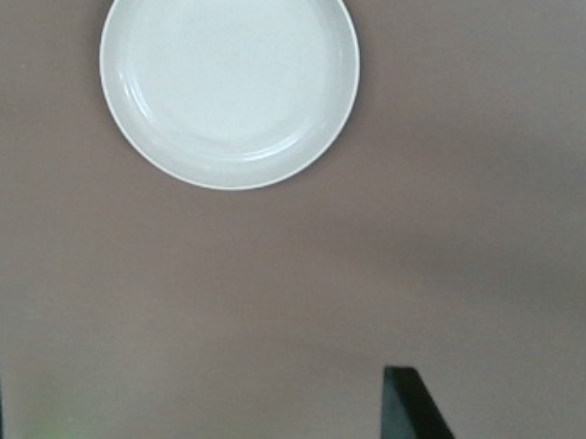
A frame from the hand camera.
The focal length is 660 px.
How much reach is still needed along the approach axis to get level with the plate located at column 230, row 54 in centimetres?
The plate located at column 230, row 54: 36.4 cm.
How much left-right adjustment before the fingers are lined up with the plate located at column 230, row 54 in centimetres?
0.6 cm right to line up with the plate located at column 230, row 54.
